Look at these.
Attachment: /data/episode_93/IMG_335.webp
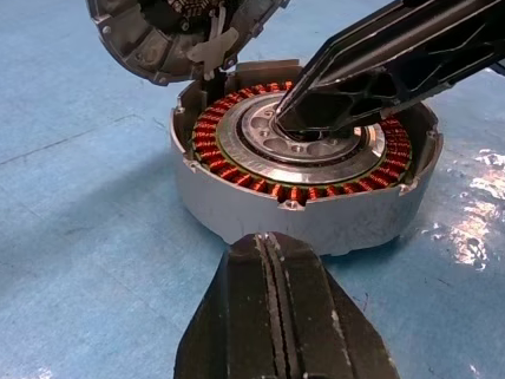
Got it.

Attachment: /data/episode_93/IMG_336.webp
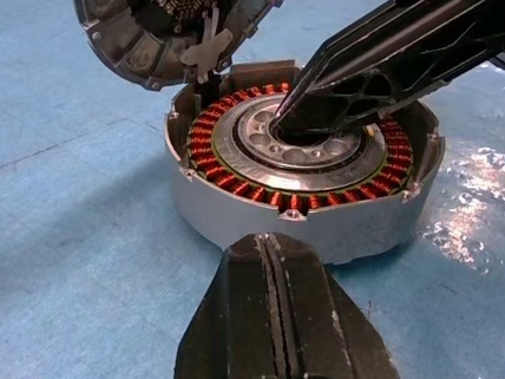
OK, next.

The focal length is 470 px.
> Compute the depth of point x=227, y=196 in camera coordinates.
13.5cm.
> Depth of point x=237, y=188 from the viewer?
14.3cm.
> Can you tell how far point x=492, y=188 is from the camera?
19.0cm.
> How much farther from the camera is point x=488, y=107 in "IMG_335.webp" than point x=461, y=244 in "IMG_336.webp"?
7.2cm.
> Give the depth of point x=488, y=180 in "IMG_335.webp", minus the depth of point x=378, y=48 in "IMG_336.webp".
6.0cm.
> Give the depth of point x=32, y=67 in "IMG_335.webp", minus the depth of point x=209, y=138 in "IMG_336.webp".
9.5cm.
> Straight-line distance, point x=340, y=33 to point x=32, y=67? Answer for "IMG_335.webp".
18.9cm.
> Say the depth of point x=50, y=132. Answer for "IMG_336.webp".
20.7cm.
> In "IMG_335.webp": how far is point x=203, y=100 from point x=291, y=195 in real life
6.5cm.
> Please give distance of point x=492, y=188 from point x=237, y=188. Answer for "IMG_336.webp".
11.1cm.
